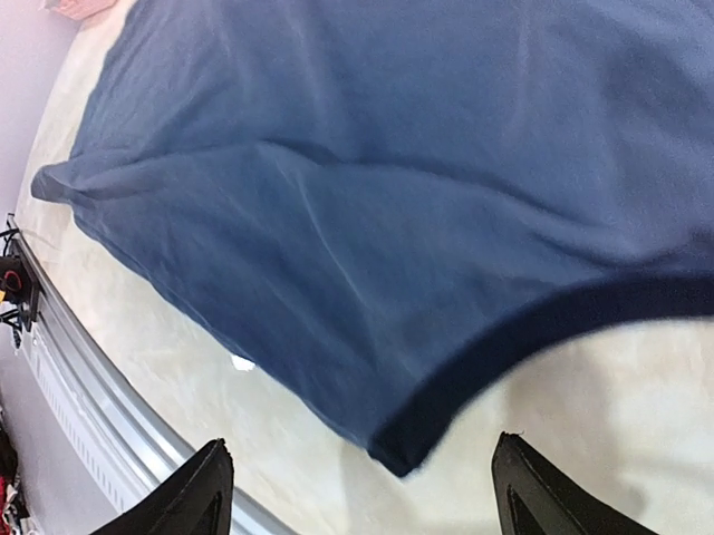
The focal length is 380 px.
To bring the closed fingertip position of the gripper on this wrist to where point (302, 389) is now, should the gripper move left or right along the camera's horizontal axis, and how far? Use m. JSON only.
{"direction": "left", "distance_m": 0.026}

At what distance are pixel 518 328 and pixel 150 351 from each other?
0.222 meters

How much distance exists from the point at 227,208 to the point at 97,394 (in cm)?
21.5

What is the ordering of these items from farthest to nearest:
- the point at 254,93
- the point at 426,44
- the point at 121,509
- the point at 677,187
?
the point at 121,509
the point at 254,93
the point at 426,44
the point at 677,187

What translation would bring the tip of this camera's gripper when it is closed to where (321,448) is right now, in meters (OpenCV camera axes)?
(-0.018, 0.031, 0.068)

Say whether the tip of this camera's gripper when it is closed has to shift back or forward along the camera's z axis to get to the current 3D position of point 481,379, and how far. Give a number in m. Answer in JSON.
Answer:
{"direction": "forward", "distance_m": 0.039}

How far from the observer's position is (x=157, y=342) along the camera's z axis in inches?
8.67

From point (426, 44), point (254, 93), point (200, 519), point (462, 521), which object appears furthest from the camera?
point (254, 93)

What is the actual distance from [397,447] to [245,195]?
5.53 inches

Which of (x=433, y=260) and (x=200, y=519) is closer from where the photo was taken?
(x=200, y=519)

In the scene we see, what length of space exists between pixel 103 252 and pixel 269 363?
20.2 cm

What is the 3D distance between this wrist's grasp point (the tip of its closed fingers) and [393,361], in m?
0.058

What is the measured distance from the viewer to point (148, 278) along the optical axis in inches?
8.93

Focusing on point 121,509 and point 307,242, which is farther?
point 121,509

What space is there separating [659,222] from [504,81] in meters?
0.083

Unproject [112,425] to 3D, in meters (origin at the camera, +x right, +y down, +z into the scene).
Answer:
(-0.200, 0.129, 0.245)

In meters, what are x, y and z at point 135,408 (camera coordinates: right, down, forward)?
(-0.161, 0.103, 0.230)

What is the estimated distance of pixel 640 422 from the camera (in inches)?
4.09

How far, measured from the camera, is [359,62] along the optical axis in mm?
169

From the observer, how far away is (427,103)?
0.496ft

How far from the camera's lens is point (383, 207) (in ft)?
0.500

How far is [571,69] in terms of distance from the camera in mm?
124

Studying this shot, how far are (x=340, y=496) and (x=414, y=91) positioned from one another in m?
0.186

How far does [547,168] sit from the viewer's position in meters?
0.128

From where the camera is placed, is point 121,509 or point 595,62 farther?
point 121,509

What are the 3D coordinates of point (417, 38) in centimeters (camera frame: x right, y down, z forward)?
(2.8, -10.8, 15.7)

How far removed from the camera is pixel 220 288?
0.632 ft
